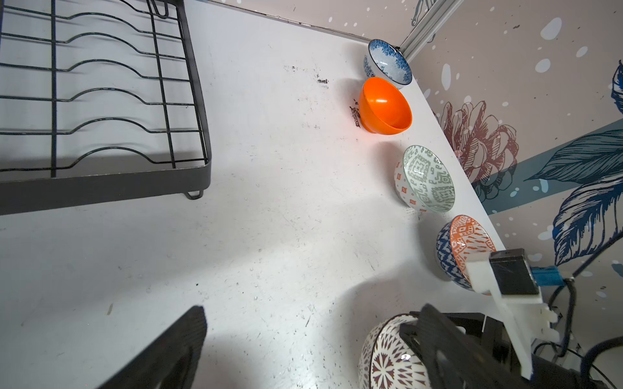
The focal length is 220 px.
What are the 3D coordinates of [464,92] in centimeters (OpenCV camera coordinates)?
(41.3, -24.4, 58.4)

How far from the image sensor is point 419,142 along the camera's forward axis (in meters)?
0.504

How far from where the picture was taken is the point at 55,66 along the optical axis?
0.229 metres

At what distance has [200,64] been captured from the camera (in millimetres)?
324

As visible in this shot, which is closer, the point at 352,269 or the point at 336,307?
the point at 336,307

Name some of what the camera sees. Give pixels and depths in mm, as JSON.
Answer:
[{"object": "grey-green bowl", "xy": [425, 179], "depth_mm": 422}, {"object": "red-orange bowl", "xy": [464, 245], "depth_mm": 385}]

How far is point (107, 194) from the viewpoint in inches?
7.48

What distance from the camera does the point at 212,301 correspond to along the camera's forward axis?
22.3 cm

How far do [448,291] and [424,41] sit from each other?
64.8 cm

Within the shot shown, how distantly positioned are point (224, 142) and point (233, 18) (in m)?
0.250

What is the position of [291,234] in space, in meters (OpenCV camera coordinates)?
(-0.024, 0.055, 0.287)

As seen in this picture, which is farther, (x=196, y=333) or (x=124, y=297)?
(x=124, y=297)

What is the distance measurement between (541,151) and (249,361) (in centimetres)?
66.4

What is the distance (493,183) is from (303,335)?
1.945 feet

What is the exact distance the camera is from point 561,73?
433 mm

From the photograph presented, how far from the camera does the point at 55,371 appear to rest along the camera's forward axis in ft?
0.542

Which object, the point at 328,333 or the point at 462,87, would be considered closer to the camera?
the point at 328,333

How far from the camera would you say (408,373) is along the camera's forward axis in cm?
24.5
